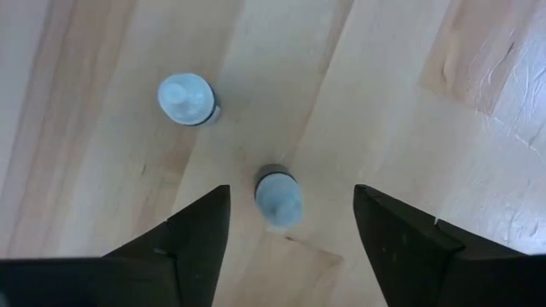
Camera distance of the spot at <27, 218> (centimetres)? Its depth is about 12.6 centimetres.
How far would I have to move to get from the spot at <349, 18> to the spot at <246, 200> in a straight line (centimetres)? That's roughly 9.8 centimetres.
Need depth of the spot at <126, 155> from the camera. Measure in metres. 0.127 metres, roughly.
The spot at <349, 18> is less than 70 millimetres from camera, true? no
